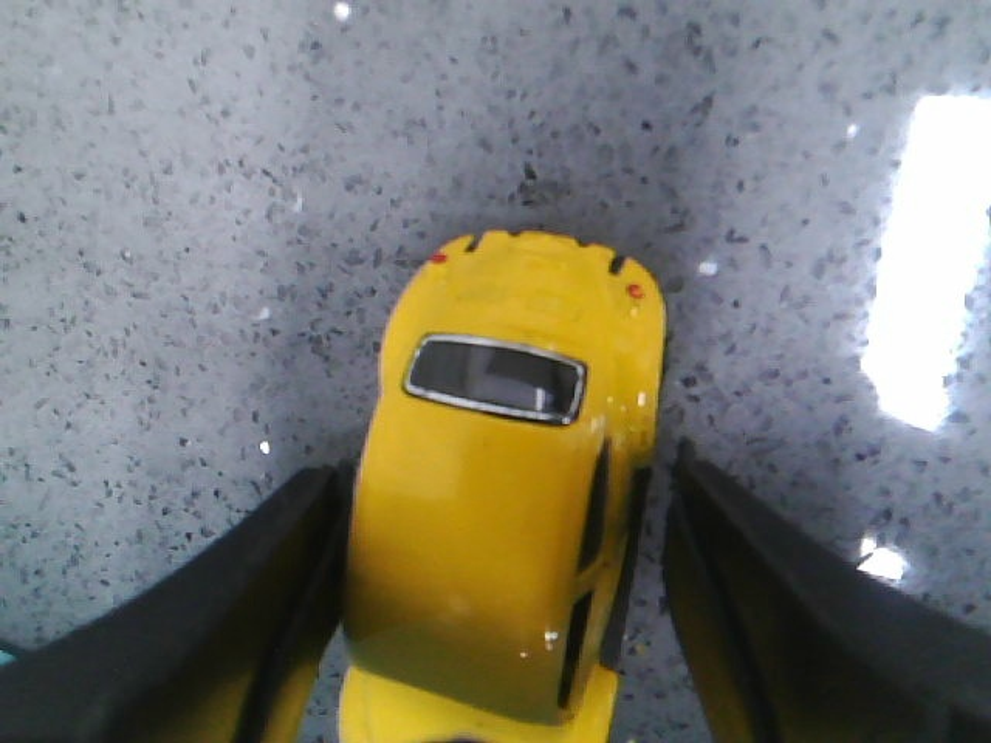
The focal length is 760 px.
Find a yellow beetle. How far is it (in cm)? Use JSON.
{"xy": [514, 424], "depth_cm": 10.5}
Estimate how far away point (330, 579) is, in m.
0.105
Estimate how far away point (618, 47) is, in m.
0.131
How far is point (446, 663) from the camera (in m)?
0.107
